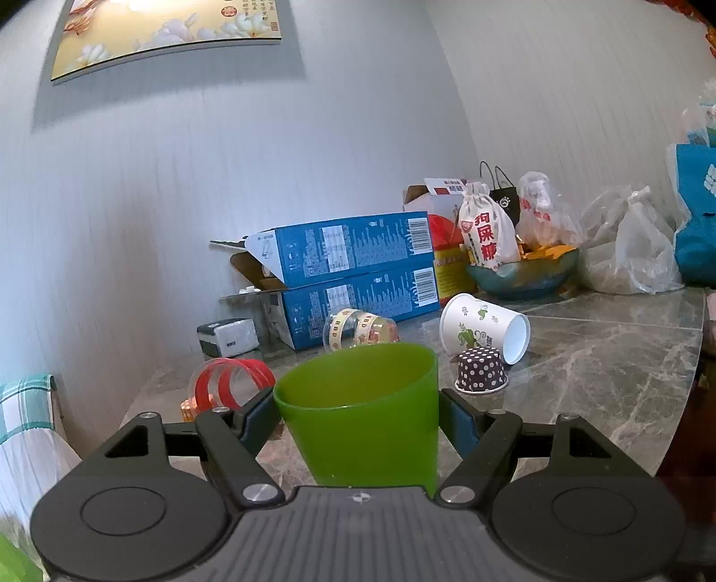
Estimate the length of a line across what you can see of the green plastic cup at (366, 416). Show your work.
True size ~ 6.3 cm
Edge pixels: (281, 414), (438, 419)
Size in pixels = sqrt((438 - 281)**2 + (419 - 414)**2) = 157 px
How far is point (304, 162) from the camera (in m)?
0.769
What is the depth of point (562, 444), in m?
0.071
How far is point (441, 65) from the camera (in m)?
0.963
